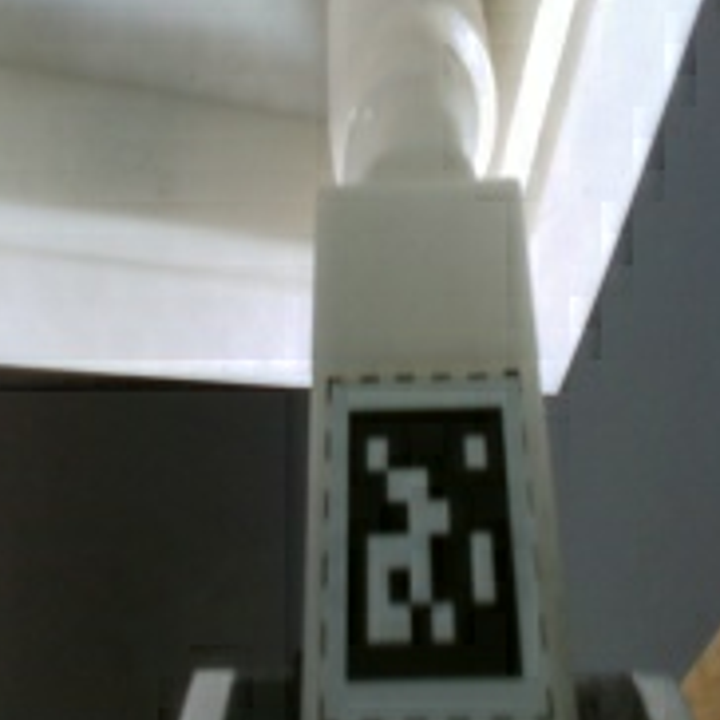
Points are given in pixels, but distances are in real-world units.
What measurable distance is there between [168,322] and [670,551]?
0.698 feet

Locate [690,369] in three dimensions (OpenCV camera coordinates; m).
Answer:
(0.110, 0.002, 0.205)

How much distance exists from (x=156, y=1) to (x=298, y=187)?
0.120ft

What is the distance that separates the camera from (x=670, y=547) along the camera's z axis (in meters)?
0.255

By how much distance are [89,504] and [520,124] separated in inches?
6.43

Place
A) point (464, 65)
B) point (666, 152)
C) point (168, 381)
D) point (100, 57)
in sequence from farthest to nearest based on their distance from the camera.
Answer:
1. point (168, 381)
2. point (666, 152)
3. point (100, 57)
4. point (464, 65)

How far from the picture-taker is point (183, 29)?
13.9cm

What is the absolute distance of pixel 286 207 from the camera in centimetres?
13.7

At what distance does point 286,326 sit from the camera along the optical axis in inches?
5.67

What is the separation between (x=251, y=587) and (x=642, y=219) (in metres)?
0.159

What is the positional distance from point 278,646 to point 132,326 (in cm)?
14.7

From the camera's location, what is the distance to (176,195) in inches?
5.26

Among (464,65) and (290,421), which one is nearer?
(464,65)

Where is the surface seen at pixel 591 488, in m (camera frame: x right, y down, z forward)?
(0.087, 0.027, 0.231)

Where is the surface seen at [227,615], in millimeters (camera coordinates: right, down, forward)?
(-53, 58, 254)

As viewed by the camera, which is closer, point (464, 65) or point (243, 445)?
point (464, 65)

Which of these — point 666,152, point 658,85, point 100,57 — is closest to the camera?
point 658,85

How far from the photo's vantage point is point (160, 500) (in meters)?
0.217

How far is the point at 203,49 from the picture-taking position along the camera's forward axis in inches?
5.57

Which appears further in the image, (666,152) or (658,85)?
(666,152)

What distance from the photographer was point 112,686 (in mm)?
273

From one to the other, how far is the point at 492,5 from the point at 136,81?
0.079 m

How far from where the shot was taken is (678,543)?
25.4 cm
